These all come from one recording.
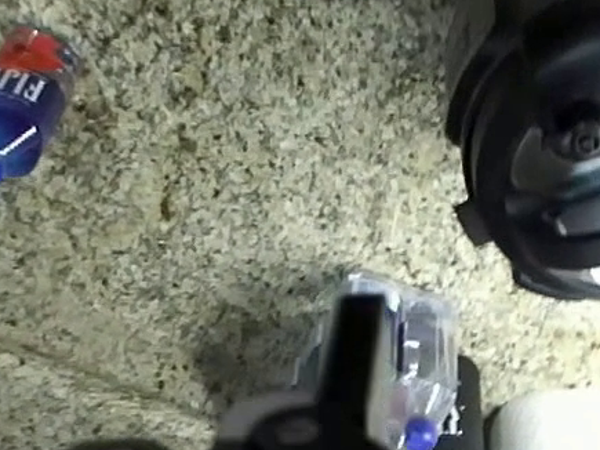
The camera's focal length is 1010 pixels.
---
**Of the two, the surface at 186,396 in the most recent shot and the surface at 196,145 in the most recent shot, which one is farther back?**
The surface at 186,396 in the most recent shot.

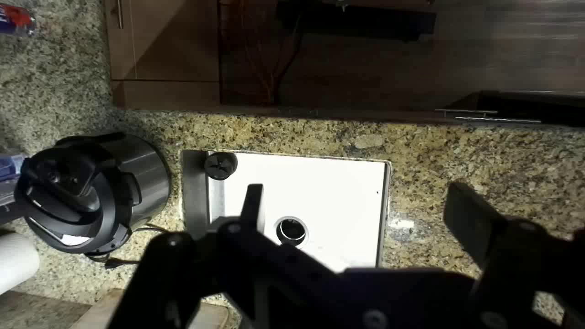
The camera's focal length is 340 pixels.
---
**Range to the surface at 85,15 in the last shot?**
824 millimeters.

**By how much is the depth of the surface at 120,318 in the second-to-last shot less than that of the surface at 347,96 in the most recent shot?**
456 millimeters.

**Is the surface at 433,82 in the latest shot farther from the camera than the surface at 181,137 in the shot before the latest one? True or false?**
True.

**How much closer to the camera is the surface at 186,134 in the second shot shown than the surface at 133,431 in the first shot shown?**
256 millimeters.

